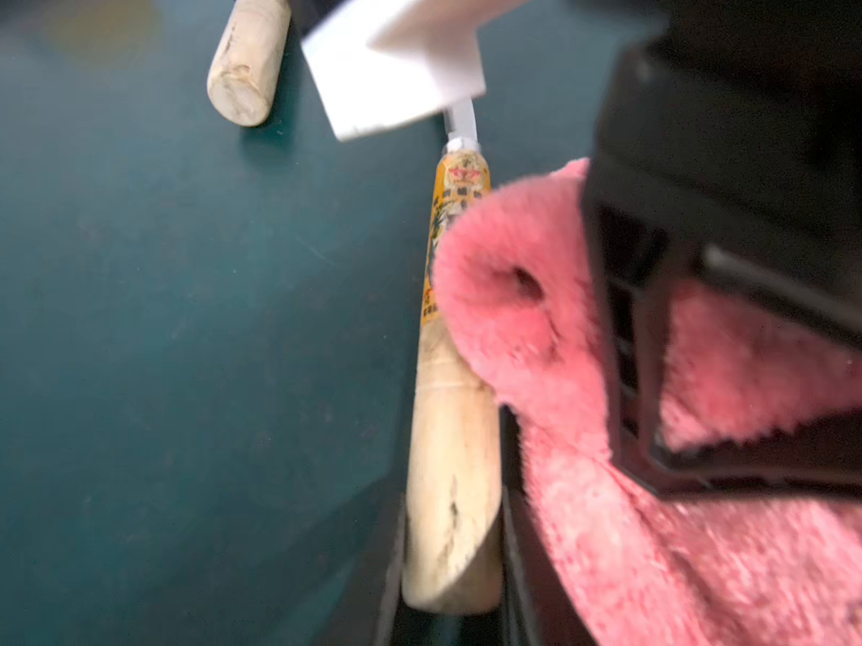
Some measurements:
Question: The pink rag located at column 723, row 558 on the left side of the tool? Answer yes or no.
Answer: No.

